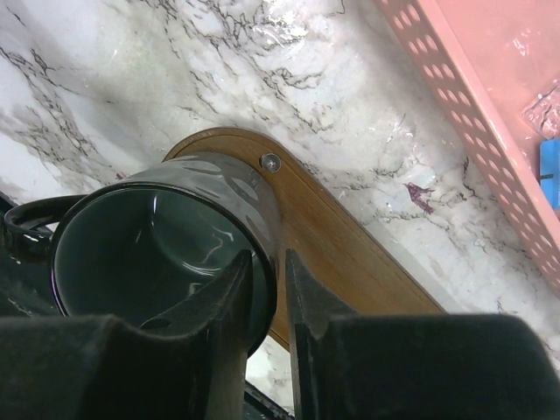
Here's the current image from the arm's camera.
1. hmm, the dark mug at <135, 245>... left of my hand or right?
left
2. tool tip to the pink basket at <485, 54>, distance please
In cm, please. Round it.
17 centimetres
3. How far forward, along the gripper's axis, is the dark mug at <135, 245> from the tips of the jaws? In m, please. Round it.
0.02 metres
